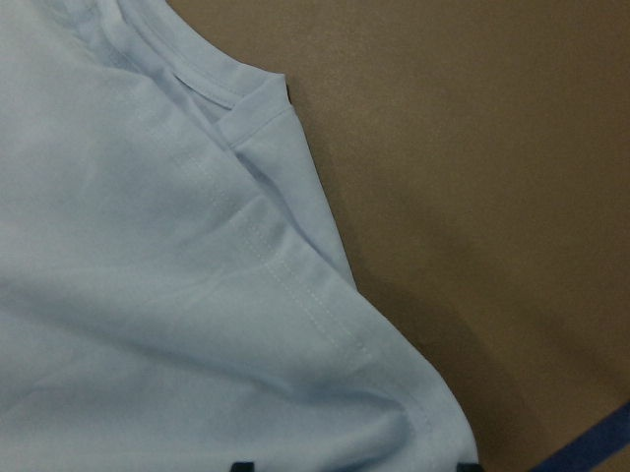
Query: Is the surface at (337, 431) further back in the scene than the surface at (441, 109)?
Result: No
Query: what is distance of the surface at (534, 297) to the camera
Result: 17.1 cm
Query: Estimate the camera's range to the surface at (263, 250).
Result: 20.0 cm
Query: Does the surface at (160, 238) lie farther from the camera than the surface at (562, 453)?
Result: Yes
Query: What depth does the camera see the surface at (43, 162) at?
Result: 23.8 cm
